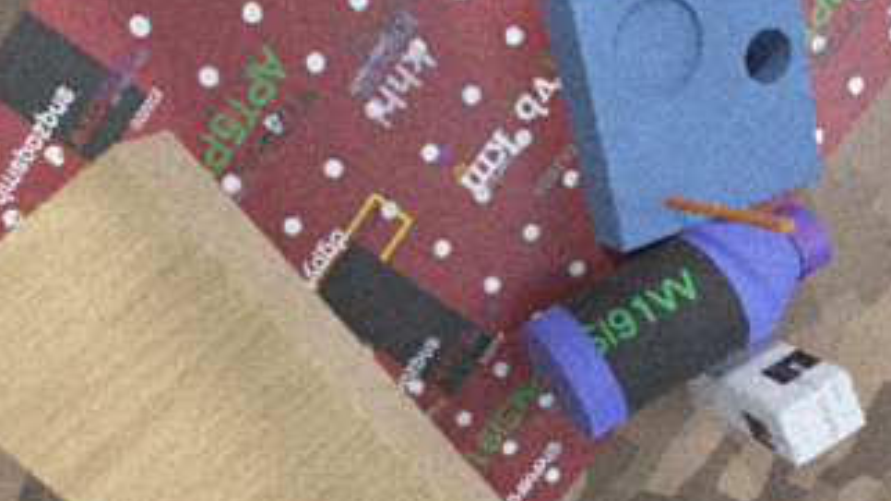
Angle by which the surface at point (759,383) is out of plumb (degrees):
0
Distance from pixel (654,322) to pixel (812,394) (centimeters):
6.5
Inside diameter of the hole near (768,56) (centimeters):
2.0
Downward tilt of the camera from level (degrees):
72
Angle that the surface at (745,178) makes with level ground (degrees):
0
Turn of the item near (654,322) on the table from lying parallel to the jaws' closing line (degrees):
28
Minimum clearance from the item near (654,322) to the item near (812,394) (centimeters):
0.8
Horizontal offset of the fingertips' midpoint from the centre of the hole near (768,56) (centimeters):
20.9
